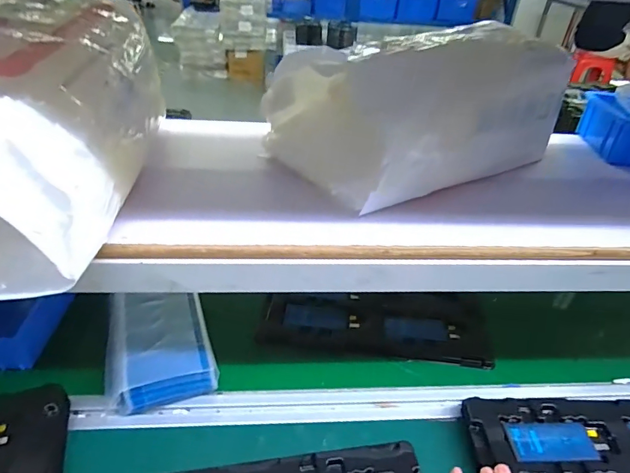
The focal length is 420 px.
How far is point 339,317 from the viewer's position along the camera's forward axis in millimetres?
626

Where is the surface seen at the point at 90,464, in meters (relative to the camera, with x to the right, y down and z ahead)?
(-0.239, 0.243, 0.447)

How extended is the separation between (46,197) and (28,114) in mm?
57

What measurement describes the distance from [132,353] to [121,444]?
10.0cm

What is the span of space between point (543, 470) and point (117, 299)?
55.0cm

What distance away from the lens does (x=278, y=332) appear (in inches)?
23.47

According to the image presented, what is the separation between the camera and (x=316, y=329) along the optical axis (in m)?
0.60

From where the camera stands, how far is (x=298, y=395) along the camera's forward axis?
20.68 inches

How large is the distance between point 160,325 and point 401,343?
328mm

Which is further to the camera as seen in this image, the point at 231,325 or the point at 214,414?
the point at 231,325

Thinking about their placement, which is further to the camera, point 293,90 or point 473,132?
point 293,90

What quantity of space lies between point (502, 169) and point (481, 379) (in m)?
0.28

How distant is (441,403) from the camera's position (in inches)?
20.37

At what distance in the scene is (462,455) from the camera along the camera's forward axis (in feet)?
1.49

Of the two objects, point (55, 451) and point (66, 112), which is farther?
point (55, 451)

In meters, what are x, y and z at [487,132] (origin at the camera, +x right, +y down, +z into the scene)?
(0.192, -0.114, 0.468)

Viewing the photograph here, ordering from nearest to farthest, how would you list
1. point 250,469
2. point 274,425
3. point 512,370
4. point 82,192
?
point 82,192 → point 250,469 → point 274,425 → point 512,370

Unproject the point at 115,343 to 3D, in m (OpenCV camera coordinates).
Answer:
(-0.251, 0.135, 0.531)

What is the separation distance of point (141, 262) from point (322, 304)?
0.32 meters

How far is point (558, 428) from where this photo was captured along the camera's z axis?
1.562 feet

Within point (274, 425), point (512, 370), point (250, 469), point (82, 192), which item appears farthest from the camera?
point (512, 370)

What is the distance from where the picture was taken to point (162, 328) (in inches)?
21.42

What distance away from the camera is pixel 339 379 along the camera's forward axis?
0.56 meters
